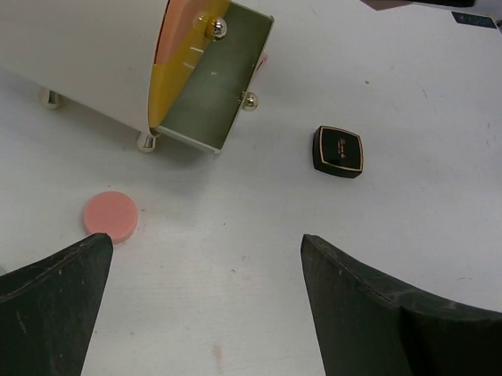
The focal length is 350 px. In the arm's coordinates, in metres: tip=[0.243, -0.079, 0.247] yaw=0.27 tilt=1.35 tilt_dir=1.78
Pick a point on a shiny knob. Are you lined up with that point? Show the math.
Shiny knob: at (217, 29)
Spot straight below the gripper: (153, 318)
Offset right in the image ≈ 0.027 m
Offset up in the image ≈ 0.247 m
Image right, in the arm's axes = (cos(yaw), sin(yaw)) = (cos(0.27), sin(0.27)) = (0.964, 0.267)
Image up, in the arm's axes = (-sin(yaw), cos(yaw)) = (-0.267, 0.964)
Move = offset right × image right + offset up × image up = 0.027 × (0.964, 0.267) + 0.247 × (-0.267, 0.964) = (-0.040, 0.245) m
New position = tip + move = (0.243, -0.079) + (-0.040, 0.245) = (0.203, 0.166) m
Length of the move = √((-0.040)² + 0.245²) = 0.248 m
Lined up (within 0.02 m)? 0.248 ≥ 0.02, so no
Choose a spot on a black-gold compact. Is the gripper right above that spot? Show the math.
Black-gold compact: at (337, 147)
Spot straight below the gripper: (153, 318)
Offset right in the image ≈ 0.225 m
Offset up in the image ≈ 0.225 m
Image right, in the arm's axes = (cos(yaw), sin(yaw)) = (cos(0.27), sin(0.27)) = (0.964, 0.267)
Image up, in the arm's axes = (-sin(yaw), cos(yaw)) = (-0.267, 0.964)
Move = offset right × image right + offset up × image up = 0.225 × (0.964, 0.267) + 0.225 × (-0.267, 0.964) = (0.157, 0.277) m
New position = tip + move = (0.243, -0.079) + (0.157, 0.277) = (0.400, 0.198) m
Length of the move = √(0.157² + 0.277²) = 0.318 m
Lined up (within 0.02 m)? 0.318 ≥ 0.02, so no
